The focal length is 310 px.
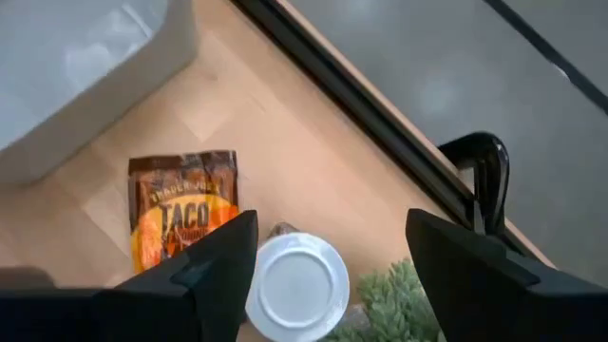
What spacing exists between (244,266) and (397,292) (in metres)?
0.106

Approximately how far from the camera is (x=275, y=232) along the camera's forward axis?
23.0 cm

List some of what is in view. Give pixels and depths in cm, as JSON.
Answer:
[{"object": "green plant ball", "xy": [389, 304], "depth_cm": 15.3}, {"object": "orange-brown taco sachet", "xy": [182, 214], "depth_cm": 22.3}, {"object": "white-capped spice jar", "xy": [296, 279], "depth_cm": 13.0}]

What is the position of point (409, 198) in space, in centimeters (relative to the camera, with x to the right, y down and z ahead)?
(8.7, 2.2, 25.2)

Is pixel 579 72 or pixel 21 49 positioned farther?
pixel 579 72

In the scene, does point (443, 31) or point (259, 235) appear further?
point (443, 31)

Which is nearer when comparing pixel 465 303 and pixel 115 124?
pixel 465 303

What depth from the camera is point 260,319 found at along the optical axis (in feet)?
0.415

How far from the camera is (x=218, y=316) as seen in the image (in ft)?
0.230

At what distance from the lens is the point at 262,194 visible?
0.781 ft

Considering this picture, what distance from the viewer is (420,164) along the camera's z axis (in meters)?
0.245

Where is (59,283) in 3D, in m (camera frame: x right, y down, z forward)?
(-0.168, 0.078, 0.210)

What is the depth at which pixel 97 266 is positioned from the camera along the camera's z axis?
0.214 m

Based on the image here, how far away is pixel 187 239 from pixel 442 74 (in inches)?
50.50

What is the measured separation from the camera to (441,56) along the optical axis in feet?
4.113

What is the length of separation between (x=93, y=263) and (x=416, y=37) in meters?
1.353

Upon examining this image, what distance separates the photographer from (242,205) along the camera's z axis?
0.235 metres

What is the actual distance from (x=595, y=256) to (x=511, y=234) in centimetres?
140.7
